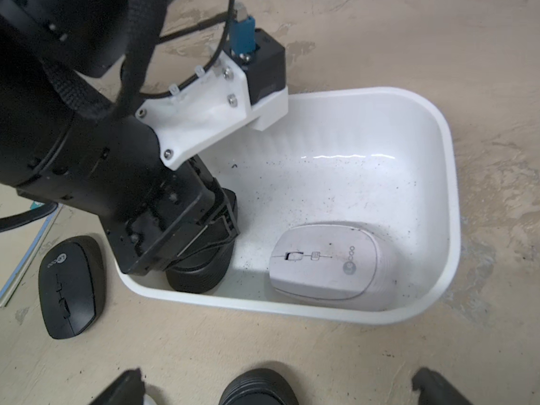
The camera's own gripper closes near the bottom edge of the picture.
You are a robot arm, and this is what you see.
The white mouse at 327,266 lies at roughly 234 mm from the camera.
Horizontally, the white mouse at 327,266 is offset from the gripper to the right.
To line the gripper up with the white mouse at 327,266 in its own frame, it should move 34 mm right and 51 mm down.
